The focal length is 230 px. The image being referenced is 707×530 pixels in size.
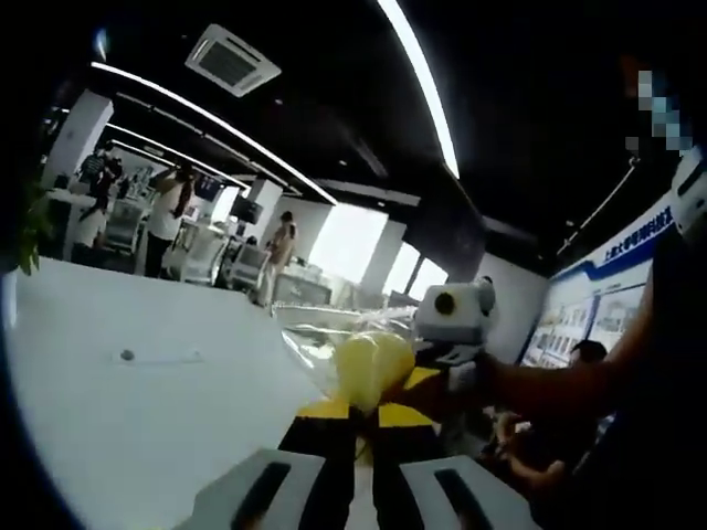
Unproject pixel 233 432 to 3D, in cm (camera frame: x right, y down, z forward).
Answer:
(-24.3, 27.6, 31.6)

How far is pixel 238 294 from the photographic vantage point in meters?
1.071

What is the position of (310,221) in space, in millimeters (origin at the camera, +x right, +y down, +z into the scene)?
(-1123, -1280, 4643)

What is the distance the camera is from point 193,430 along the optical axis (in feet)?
0.861

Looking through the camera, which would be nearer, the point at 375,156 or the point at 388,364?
the point at 388,364

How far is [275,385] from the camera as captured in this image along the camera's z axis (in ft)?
1.749

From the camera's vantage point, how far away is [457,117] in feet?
4.962

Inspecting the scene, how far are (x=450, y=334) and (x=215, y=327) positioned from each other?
728mm

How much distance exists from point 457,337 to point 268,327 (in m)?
0.819

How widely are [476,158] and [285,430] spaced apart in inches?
99.96

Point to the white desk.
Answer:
(133, 420)

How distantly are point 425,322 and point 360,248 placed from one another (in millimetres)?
3909

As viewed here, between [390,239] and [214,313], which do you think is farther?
[390,239]

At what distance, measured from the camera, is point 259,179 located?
14.737 ft

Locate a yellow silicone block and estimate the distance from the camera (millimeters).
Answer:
(373, 370), 107 millimeters

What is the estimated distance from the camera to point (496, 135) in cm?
149.0

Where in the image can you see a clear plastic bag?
(315,342)

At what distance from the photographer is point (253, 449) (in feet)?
0.987

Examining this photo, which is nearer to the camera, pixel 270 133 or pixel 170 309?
pixel 170 309

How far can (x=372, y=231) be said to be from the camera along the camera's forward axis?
4.089 meters
